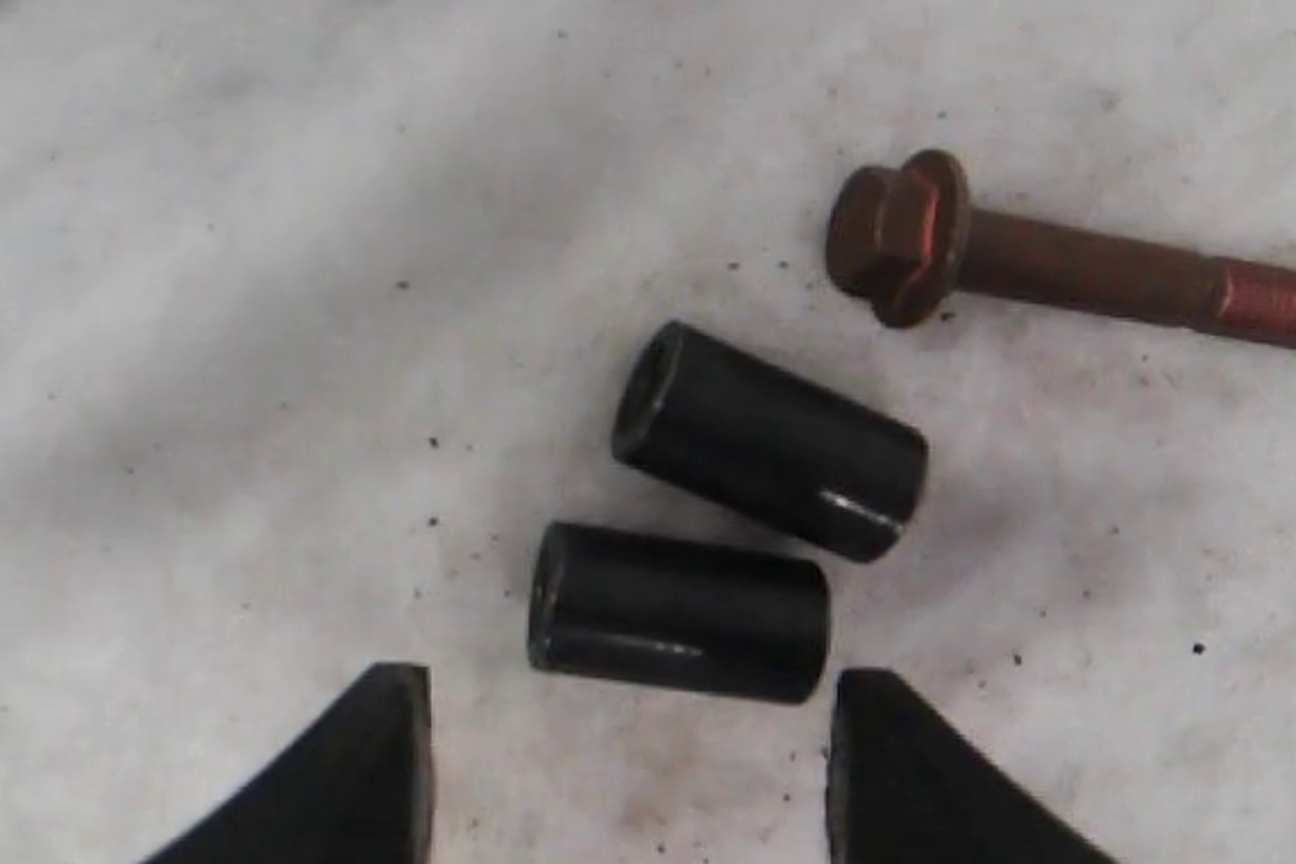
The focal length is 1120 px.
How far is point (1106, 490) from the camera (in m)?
0.148
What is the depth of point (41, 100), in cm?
12.2
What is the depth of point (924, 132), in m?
0.135
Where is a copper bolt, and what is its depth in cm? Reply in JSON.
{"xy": [1065, 266], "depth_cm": 13.0}
